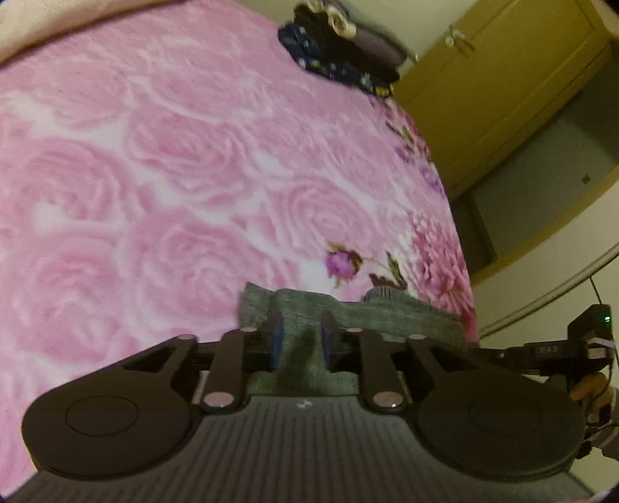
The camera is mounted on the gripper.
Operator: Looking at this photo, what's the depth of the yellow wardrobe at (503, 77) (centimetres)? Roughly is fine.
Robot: 115 centimetres
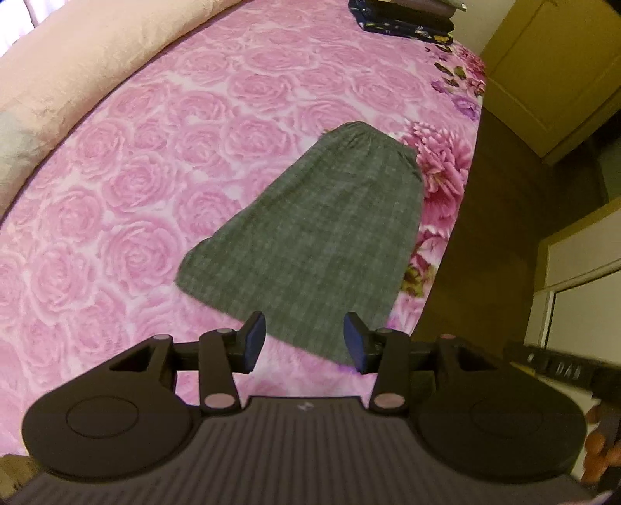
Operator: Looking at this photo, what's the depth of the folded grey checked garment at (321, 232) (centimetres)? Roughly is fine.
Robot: 41 centimetres
